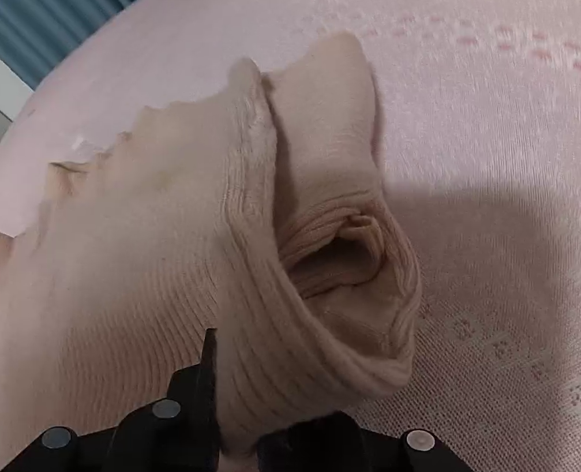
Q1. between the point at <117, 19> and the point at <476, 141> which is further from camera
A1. The point at <117, 19>

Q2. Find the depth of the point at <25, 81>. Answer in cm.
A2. 163.3 cm

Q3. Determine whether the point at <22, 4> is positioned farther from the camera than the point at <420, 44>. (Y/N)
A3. Y

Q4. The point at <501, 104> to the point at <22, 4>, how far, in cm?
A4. 233.5 cm

